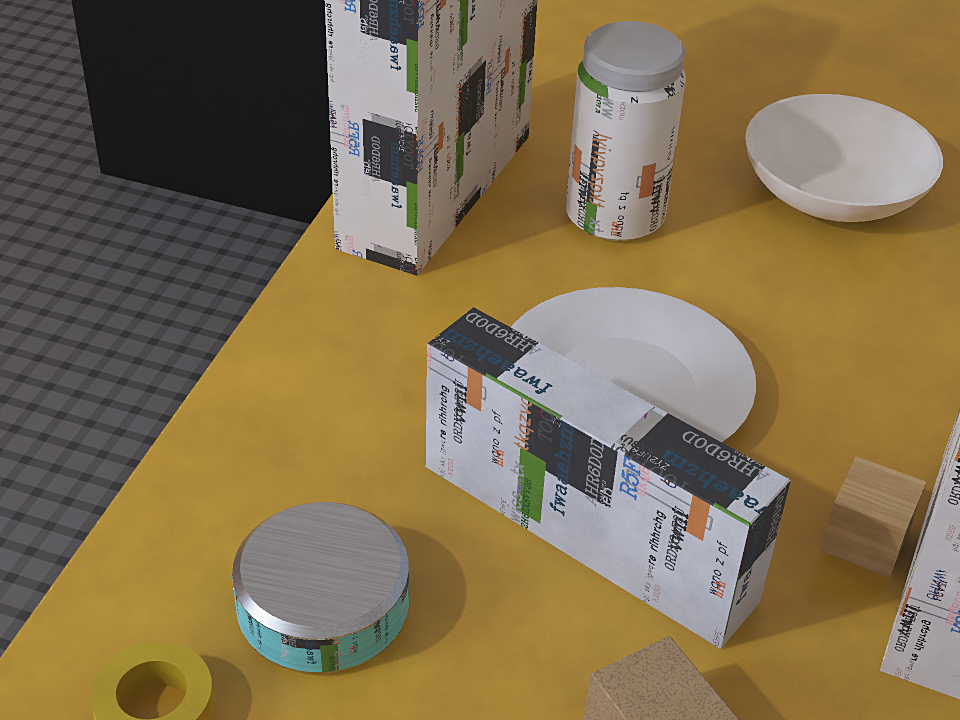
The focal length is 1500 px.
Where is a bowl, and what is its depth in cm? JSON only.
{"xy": [842, 156], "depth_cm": 104.2}
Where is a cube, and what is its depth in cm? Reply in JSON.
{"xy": [872, 516], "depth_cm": 75.1}
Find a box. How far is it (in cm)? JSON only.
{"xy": [602, 474], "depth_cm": 72.0}
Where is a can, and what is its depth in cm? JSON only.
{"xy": [321, 587], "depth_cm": 70.9}
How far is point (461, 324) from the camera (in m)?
0.766
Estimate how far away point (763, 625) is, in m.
0.745
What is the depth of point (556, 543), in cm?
77.5
